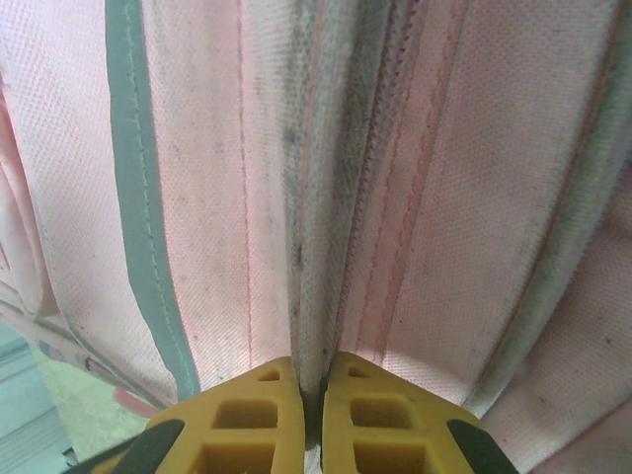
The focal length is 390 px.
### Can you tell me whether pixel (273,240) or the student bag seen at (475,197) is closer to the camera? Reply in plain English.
The nearer one is the student bag seen at (475,197).

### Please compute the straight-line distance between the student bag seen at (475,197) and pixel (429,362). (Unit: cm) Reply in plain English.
4.6 cm

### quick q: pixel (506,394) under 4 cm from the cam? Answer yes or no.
No

